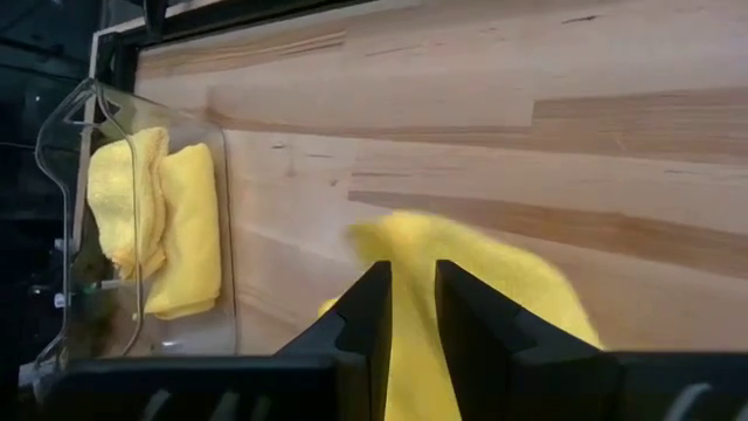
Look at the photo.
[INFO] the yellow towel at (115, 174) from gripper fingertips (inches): 14.5
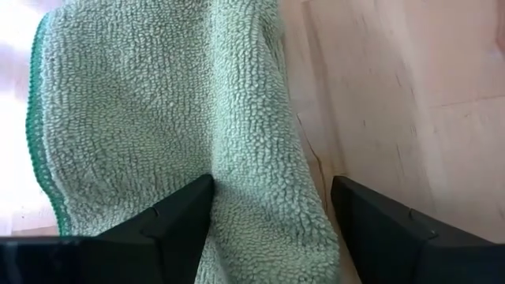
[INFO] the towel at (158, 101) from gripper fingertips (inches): 2.5
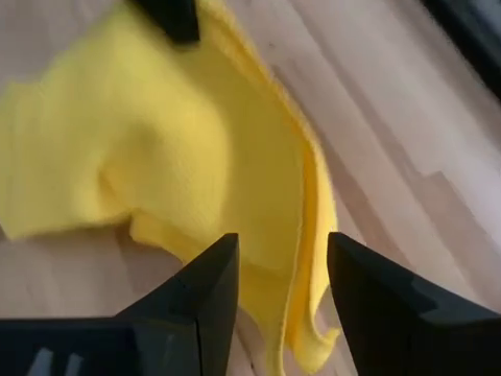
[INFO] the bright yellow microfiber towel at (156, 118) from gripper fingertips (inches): 3.5
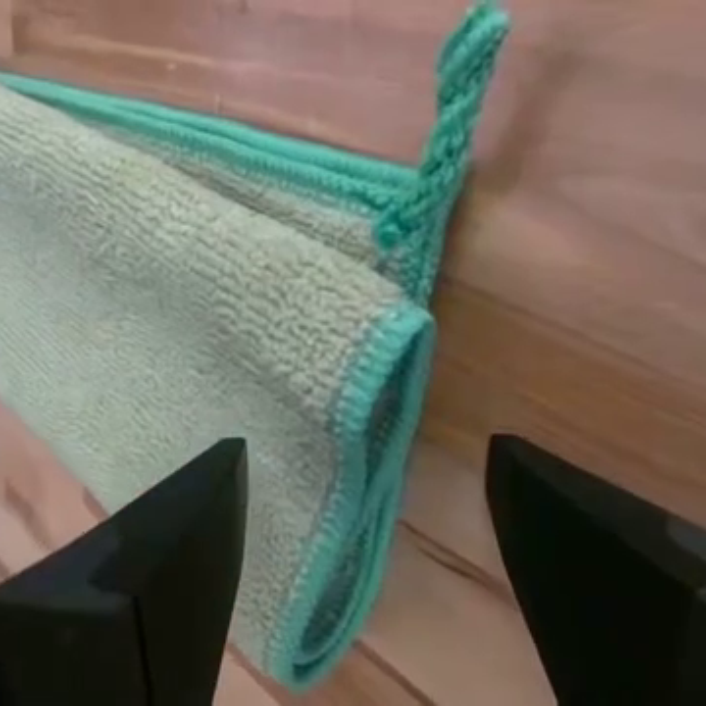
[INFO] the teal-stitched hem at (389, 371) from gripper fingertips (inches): 0.6
